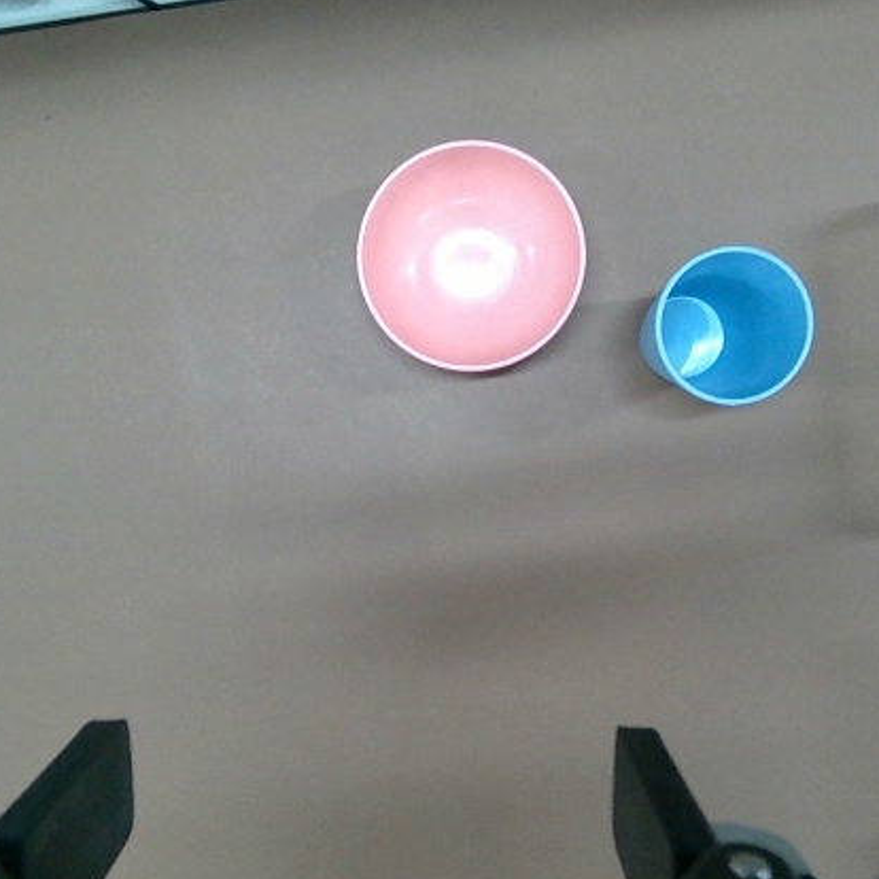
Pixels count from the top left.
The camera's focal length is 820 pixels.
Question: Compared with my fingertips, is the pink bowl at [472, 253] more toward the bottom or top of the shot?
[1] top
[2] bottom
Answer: [1] top

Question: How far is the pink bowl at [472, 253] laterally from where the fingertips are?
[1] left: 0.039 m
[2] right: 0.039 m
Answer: [2] right: 0.039 m

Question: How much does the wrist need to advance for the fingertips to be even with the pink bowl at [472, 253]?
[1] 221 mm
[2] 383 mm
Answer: [2] 383 mm

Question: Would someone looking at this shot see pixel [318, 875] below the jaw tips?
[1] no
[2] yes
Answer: [2] yes

